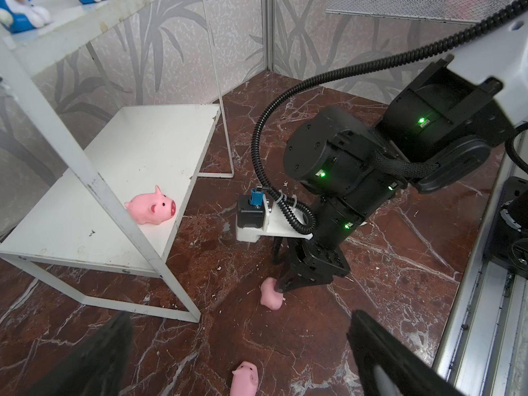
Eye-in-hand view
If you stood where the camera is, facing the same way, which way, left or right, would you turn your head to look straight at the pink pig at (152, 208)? left
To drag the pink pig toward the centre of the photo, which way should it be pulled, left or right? right
